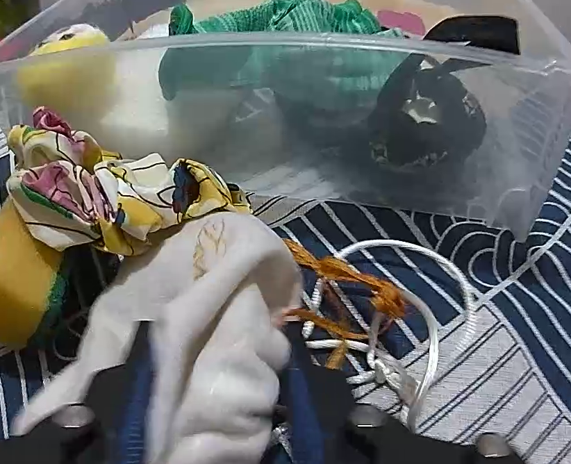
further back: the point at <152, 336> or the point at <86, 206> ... The point at <86, 206>.
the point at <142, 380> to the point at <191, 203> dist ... 2.4 in.
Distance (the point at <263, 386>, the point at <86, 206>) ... 2.9 in.
